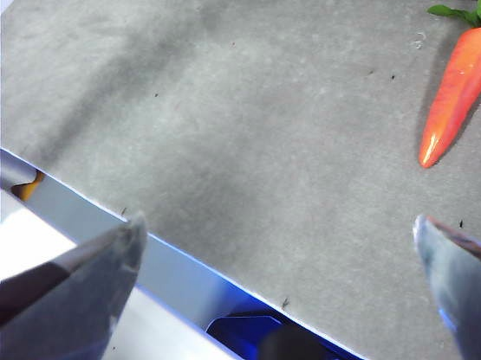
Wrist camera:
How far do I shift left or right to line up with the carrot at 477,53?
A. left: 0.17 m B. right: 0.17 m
B
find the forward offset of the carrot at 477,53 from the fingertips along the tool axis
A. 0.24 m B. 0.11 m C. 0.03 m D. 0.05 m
A
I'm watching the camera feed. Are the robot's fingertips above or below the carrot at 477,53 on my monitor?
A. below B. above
A
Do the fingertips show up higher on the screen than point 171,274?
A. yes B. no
A
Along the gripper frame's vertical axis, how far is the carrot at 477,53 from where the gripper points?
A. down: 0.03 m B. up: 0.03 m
B
